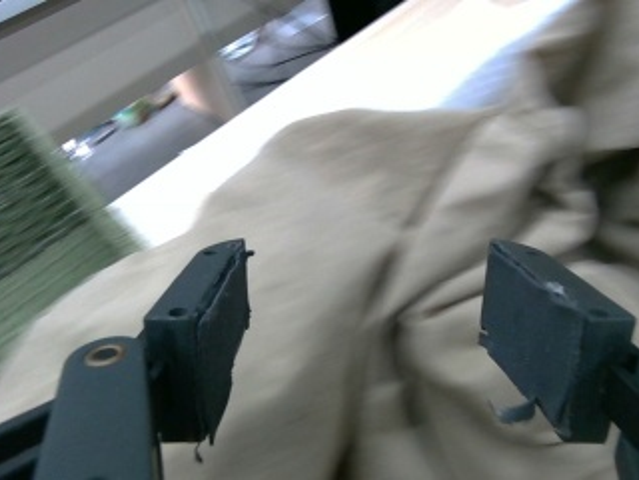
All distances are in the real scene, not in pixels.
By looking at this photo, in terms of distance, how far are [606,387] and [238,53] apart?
260.9 centimetres

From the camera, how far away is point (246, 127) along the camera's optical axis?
1.560 ft

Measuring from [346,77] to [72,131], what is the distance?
1373mm

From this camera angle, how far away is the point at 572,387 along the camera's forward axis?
66 mm

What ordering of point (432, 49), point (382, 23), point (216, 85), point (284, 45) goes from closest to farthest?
point (432, 49) → point (382, 23) → point (216, 85) → point (284, 45)

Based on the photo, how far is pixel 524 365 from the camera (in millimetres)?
80

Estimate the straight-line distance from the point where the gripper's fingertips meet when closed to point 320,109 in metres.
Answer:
0.377

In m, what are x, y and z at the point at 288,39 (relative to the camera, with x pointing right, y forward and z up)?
(-0.162, 2.279, 1.055)

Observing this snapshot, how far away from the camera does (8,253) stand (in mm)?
398

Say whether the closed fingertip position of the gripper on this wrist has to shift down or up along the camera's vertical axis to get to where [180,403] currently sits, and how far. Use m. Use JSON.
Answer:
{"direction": "down", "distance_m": 0.021}

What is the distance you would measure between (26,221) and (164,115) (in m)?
2.129

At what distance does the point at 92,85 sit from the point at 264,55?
40.45 inches

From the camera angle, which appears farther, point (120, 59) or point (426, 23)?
point (120, 59)

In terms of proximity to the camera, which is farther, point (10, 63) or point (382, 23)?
point (10, 63)

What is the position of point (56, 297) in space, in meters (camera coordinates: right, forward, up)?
(-0.223, 0.372, -0.048)

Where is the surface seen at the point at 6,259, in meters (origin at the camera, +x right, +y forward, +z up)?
(-0.283, 0.398, -0.017)

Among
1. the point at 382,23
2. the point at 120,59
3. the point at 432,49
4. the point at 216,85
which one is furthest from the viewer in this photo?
the point at 216,85

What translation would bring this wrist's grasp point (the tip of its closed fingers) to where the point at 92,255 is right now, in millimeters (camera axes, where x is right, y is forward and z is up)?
(-216, 281, -6)

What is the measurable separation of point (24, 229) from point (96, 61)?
4.337 feet

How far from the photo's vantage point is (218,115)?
2.084 m

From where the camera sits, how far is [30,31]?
1334 mm

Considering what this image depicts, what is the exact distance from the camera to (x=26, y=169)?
386mm

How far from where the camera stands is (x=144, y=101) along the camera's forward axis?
93.96 inches

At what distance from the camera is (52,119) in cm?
146.5

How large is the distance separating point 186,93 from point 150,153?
0.347 meters

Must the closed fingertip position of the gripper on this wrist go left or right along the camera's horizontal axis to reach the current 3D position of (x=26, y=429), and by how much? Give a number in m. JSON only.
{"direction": "left", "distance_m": 0.056}

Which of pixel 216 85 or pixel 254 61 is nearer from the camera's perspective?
pixel 216 85
